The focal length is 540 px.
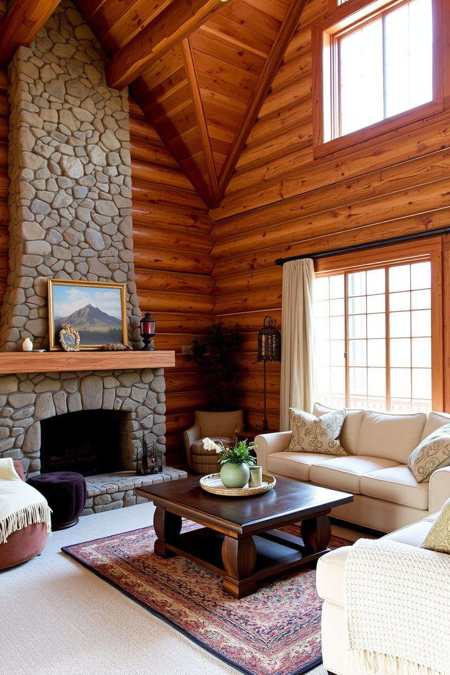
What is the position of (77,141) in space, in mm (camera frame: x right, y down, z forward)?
(-1585, -2102, 5946)

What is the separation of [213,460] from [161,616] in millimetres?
3273

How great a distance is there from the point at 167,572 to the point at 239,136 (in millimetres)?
5232

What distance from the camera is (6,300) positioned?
5.65 metres

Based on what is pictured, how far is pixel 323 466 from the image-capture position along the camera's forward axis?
15.0ft

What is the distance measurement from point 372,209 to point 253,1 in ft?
8.62

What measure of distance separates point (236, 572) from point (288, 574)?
1.74ft

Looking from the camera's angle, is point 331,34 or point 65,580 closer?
point 65,580

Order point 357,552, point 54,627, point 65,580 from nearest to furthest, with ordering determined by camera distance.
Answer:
point 357,552 < point 54,627 < point 65,580

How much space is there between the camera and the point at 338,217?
579cm

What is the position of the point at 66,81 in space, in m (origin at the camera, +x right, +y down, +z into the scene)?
(-1.69, -2.73, 5.92)

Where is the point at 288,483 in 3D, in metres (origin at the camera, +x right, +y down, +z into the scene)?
(0.48, 1.11, 4.07)

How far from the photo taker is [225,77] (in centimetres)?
639

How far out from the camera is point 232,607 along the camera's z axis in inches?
124

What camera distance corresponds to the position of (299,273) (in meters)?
6.15

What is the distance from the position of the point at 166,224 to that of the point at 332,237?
7.87 feet

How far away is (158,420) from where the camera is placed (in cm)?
618

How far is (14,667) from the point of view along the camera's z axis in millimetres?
2631

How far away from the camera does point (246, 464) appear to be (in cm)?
378

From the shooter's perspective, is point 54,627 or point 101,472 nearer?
point 54,627

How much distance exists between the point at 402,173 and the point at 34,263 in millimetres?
3693

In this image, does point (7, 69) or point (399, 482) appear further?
point (7, 69)

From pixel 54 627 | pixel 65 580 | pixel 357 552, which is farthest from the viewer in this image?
pixel 65 580
